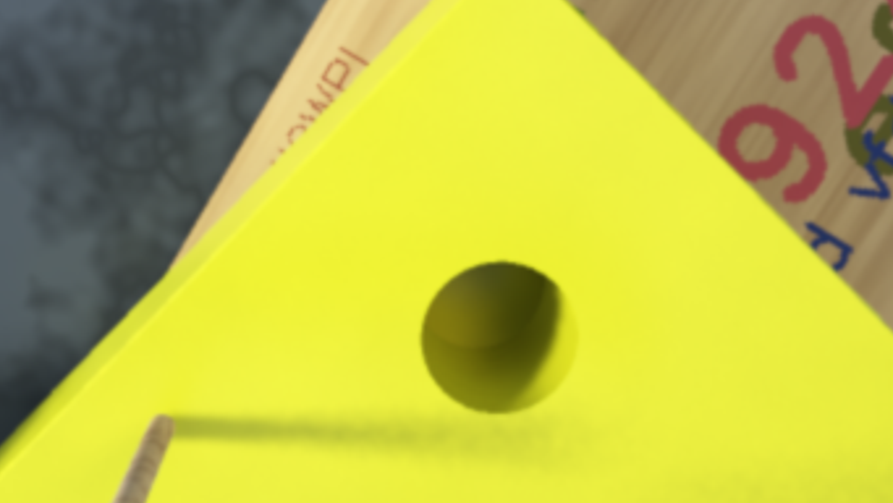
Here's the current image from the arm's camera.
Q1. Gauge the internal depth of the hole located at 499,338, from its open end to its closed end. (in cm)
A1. 3.9

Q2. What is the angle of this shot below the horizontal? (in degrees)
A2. 78

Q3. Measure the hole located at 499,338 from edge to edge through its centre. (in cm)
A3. 2.4

